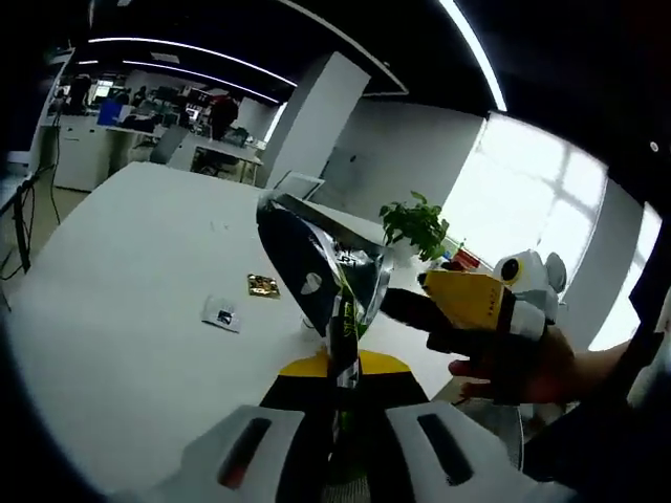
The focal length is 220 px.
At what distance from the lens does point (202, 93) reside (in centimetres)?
315.3

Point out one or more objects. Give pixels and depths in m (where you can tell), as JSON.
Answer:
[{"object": "table", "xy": [115, 271]}, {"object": "potted plant", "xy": [414, 222], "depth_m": 0.998}]

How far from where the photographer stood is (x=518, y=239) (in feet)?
5.84

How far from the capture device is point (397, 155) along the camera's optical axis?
292.5cm

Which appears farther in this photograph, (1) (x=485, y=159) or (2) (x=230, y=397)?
(1) (x=485, y=159)

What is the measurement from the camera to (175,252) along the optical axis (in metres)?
0.37

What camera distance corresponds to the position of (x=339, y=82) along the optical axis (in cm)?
239.8

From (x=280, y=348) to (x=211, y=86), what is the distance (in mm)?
7057

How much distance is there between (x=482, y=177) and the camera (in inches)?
82.94

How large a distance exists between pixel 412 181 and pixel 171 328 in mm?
2955

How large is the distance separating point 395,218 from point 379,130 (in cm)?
281.0

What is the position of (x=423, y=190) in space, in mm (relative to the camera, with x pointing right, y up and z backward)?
(1048, 776, -2629)

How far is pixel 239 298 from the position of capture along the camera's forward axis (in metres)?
0.36

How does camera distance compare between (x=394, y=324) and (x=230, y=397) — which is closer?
(x=230, y=397)

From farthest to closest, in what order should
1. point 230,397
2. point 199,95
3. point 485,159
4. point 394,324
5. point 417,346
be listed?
point 199,95 > point 485,159 > point 394,324 > point 417,346 > point 230,397

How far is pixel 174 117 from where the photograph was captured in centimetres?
242.8

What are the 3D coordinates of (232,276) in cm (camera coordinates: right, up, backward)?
(-21.8, -5.0, -40.7)

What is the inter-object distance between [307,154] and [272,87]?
13.232 feet
